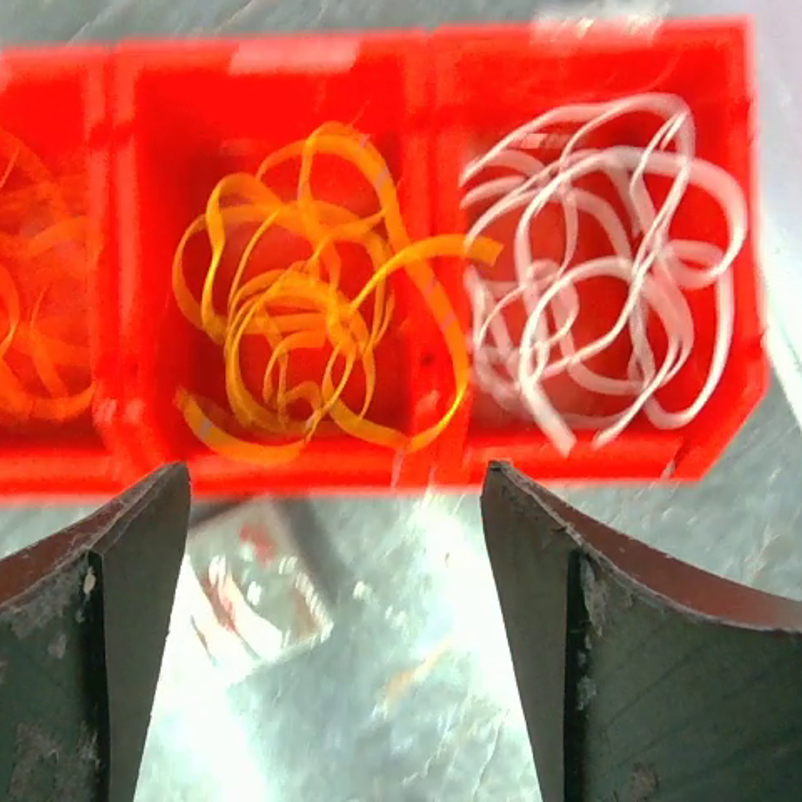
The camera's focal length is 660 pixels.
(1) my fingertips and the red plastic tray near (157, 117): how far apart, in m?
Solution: 0.191 m
